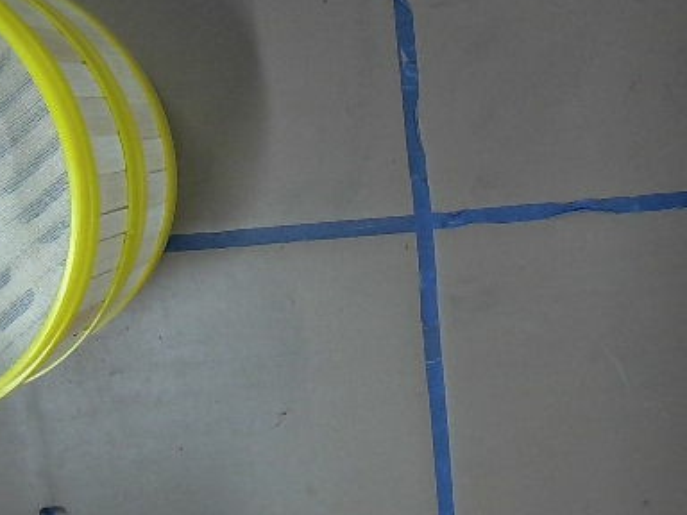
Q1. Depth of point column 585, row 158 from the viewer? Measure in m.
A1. 0.462 m.

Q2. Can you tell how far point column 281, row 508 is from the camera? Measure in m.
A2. 0.518 m.

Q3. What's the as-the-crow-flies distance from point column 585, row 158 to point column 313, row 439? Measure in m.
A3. 0.232 m.

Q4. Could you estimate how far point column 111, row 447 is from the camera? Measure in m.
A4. 0.520 m.

